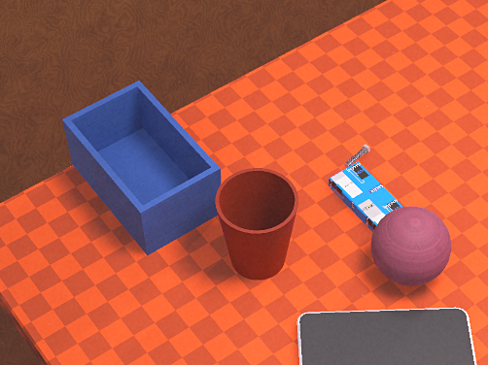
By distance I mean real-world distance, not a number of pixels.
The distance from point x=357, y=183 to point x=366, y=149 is 48 mm.
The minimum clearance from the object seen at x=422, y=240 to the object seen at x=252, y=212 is 67 mm.
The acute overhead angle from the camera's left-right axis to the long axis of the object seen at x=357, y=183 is 55°.
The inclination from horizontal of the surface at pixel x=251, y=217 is 83°.
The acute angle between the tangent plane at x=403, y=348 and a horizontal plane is 0°.
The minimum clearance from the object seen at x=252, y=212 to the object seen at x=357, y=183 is 72 mm.
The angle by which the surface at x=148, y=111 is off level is 90°.
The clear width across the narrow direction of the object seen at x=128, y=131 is 69 mm.
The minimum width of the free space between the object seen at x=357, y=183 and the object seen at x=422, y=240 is 7 mm.
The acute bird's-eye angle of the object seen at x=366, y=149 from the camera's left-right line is 45°.
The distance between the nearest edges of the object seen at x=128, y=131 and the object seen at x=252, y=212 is 27 mm.
